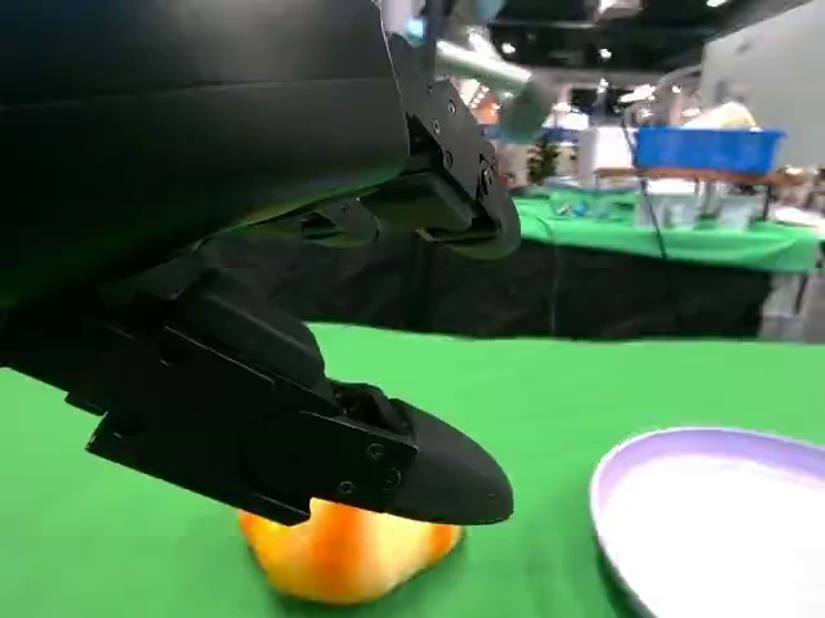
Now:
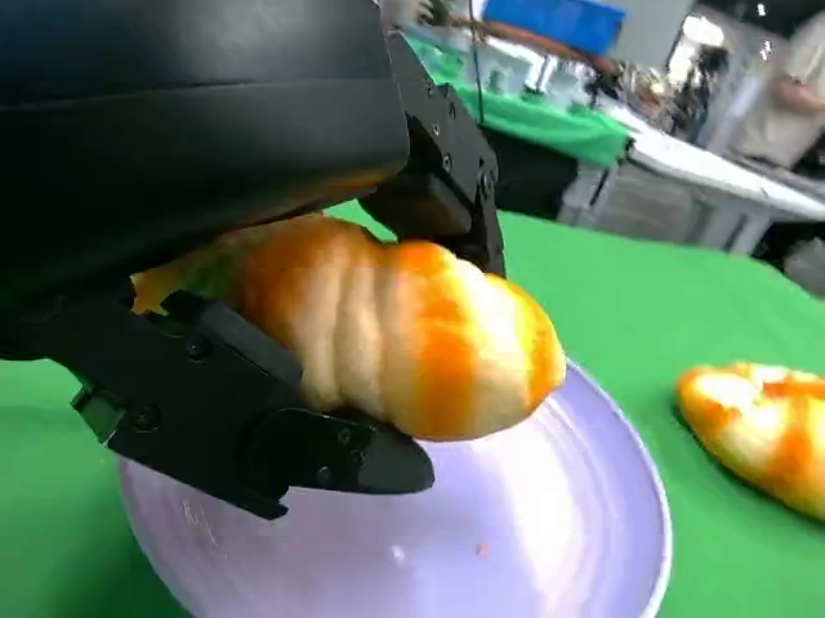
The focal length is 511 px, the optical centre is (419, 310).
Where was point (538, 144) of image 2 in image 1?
[724, 266]
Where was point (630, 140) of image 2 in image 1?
[823, 242]
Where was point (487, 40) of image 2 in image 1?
[649, 185]
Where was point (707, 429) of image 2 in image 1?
out of view
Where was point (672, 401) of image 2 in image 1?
out of view
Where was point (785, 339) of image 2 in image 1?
out of view
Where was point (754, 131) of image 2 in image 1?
out of view
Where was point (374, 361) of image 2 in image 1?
out of view
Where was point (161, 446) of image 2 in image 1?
on the gripper
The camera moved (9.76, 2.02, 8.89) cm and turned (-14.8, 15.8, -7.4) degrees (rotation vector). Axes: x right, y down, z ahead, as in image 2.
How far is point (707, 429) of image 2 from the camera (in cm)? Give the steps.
Match in image 1: out of view, so can't triangulate
Depth ≈ 26.2 cm
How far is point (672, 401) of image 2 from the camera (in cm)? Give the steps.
Match in image 1: out of view, so can't triangulate
Depth ≈ 30.5 cm
